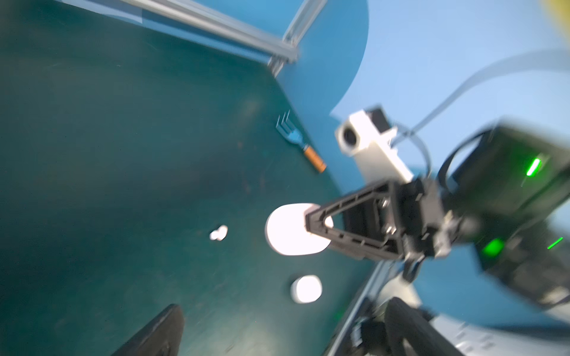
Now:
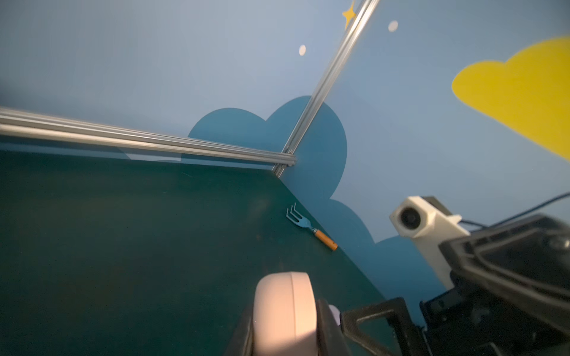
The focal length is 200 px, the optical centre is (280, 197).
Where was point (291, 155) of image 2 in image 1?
[294, 45]
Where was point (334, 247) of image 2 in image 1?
[322, 169]
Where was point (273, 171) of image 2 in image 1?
[269, 66]
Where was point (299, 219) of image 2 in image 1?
[290, 131]
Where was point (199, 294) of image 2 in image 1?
[168, 197]
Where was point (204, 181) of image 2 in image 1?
[176, 61]
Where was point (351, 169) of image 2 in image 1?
[363, 80]
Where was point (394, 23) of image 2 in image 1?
out of view
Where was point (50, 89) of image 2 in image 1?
out of view
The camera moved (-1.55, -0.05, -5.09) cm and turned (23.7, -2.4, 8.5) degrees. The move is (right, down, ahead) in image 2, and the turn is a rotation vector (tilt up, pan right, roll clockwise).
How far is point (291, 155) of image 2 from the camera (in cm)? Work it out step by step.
Match in image 1: (294, 45)
Lens distortion: small, but non-square pixels can throw off triangulation
Depth ≈ 82.2 cm
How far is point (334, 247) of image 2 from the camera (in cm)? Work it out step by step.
Match in image 1: (322, 169)
Lens distortion: small
Without the rotation = (322, 169) rotated by (-23.7, 2.4, -8.5) degrees = (334, 246)
Parallax in y = 246 − 247 = -1 px, too small to triangulate
Depth ≈ 63.5 cm
